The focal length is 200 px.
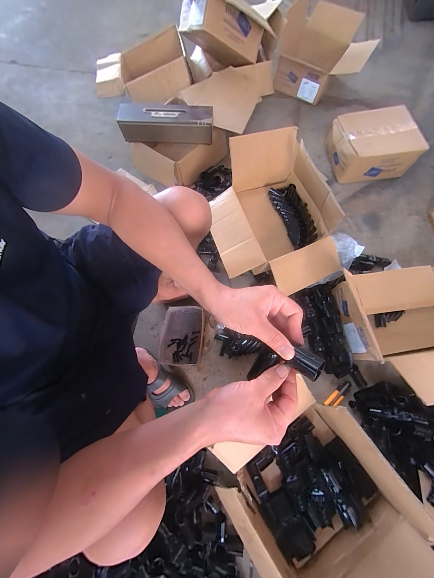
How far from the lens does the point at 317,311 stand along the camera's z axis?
0.724 m

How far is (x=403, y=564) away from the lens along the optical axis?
42.8cm

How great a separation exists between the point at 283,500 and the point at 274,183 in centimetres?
103.9

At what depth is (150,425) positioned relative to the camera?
0.271 meters

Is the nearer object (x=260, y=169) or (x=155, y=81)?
(x=260, y=169)

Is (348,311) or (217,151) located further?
(217,151)

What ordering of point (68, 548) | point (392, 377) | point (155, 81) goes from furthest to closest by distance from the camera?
point (155, 81) → point (392, 377) → point (68, 548)

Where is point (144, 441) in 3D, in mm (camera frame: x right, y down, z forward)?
(-92, 195, 251)

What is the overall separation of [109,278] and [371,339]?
75.8 centimetres

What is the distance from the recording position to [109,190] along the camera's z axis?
29.7cm

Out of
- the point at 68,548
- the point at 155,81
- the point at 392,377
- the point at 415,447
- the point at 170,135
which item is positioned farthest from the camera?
the point at 155,81

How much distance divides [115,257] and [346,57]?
158.5cm

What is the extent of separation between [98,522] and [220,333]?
0.544 m

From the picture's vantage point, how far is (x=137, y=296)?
1.688ft

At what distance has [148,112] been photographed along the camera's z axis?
83.9 centimetres

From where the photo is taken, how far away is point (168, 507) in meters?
0.531

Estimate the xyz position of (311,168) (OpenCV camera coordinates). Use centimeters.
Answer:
(31.5, -40.0, 65.4)

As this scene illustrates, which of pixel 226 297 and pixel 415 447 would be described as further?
pixel 415 447

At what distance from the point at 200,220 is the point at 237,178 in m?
0.444

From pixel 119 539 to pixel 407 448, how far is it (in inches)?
31.12

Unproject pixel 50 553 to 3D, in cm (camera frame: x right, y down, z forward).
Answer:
(-18.1, 28.7, 21.4)

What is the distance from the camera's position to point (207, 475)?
60.8 cm

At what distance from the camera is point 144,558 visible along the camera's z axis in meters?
0.463
